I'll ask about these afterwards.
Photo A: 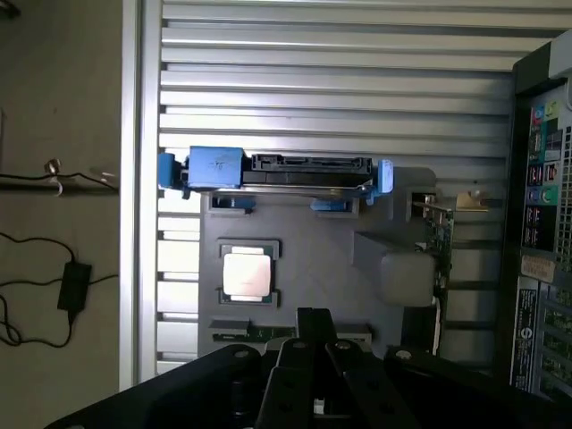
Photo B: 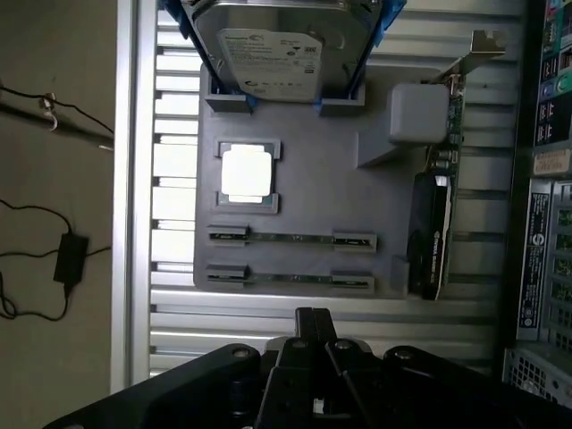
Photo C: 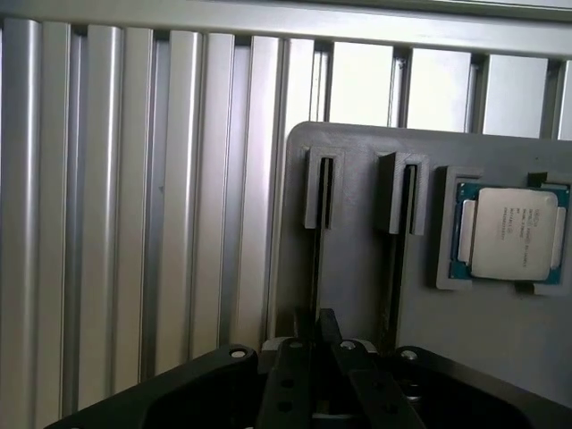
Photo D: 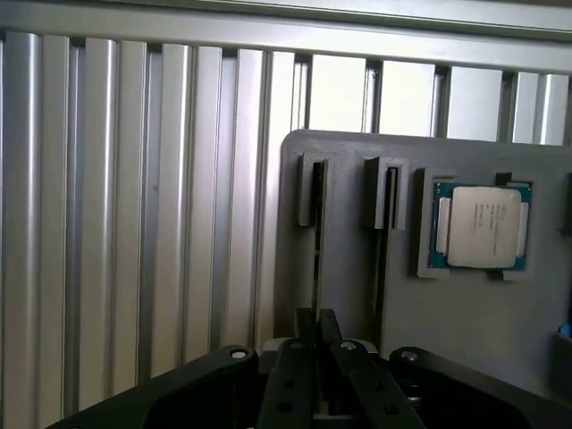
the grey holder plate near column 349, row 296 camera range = 191 millimeters.
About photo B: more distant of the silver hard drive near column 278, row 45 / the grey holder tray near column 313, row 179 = The grey holder tray.
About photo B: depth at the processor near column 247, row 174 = 301 millimeters.
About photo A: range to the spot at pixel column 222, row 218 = 326 millimeters.
